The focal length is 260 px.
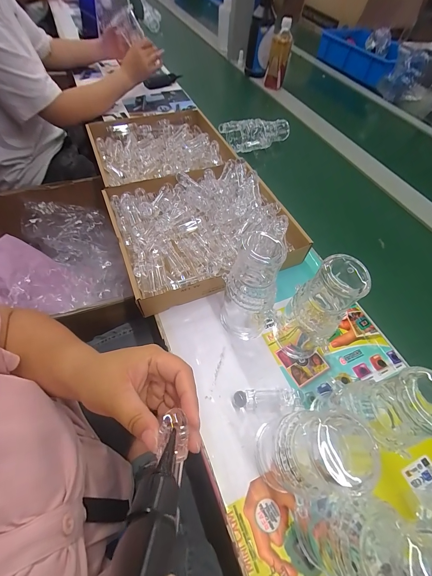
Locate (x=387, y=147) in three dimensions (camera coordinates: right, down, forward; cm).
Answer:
(73.8, -60.4, 110.9)

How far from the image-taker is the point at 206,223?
490 millimetres

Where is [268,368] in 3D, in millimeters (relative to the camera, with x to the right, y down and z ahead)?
(78, 121, 387)

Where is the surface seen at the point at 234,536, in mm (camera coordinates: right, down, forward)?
(20, 275, 286)

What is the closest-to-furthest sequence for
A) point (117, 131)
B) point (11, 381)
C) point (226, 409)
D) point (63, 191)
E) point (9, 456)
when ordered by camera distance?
point (9, 456)
point (11, 381)
point (226, 409)
point (117, 131)
point (63, 191)

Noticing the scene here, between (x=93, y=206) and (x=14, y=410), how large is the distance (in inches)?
26.92

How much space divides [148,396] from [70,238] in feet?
2.117

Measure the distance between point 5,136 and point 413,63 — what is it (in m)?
1.352

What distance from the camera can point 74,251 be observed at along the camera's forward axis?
28.73 inches

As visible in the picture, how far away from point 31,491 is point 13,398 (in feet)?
0.254

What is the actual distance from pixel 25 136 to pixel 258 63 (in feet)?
2.796

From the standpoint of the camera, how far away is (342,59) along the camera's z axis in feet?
3.543

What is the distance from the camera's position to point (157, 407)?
0.243 metres

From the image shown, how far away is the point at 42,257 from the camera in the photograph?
0.715 metres

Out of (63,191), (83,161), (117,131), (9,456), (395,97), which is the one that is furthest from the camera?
(395,97)

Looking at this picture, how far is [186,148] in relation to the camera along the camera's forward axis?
615mm

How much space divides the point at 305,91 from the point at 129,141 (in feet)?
3.499

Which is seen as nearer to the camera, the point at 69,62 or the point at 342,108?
the point at 69,62

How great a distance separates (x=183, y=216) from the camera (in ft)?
1.657

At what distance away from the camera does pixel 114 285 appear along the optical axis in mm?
702

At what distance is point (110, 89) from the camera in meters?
0.770

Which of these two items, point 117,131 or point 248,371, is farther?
point 117,131

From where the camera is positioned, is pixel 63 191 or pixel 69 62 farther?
pixel 69 62
